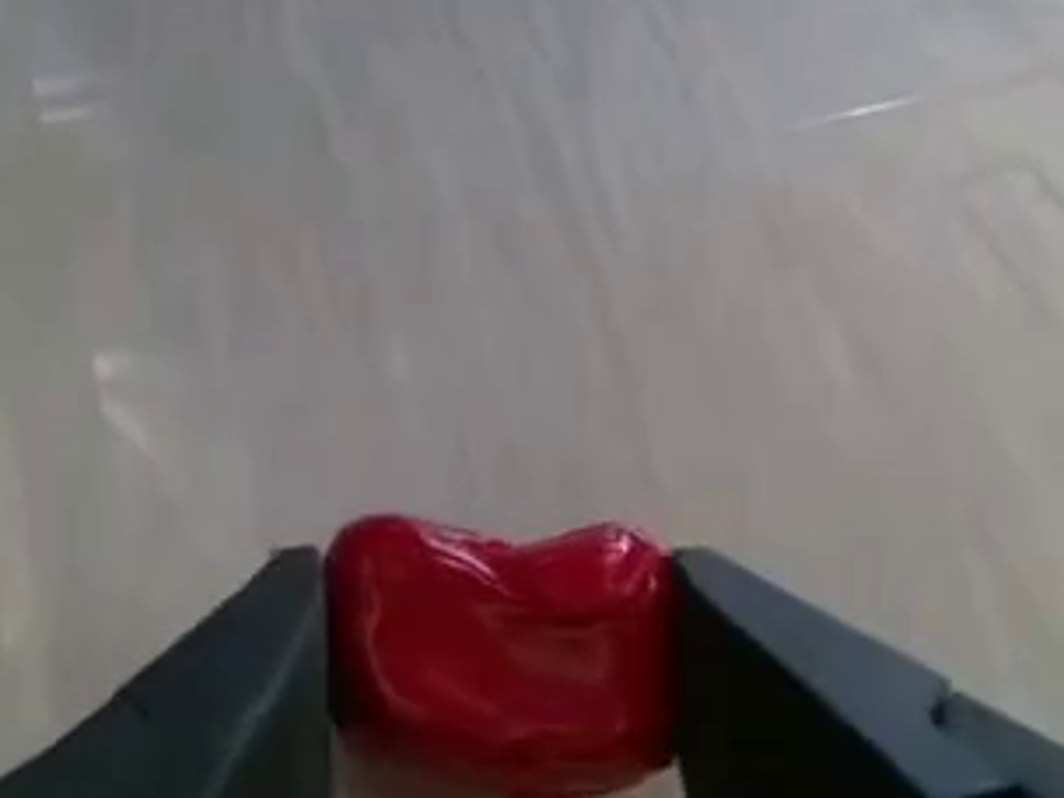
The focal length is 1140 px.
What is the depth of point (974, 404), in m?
0.14
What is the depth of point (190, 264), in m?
0.15
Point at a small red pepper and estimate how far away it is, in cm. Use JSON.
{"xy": [498, 635], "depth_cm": 9.9}
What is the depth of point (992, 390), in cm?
14.2
